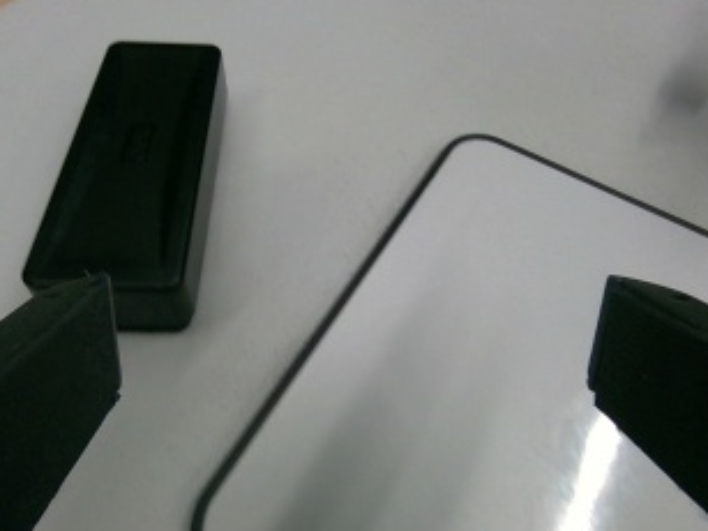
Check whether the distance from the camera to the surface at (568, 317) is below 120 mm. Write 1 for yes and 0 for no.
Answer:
0
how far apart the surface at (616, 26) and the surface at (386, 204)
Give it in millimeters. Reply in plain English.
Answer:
That's roughly 207 mm.
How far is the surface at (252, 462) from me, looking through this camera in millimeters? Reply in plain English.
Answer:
Approximately 146 mm.
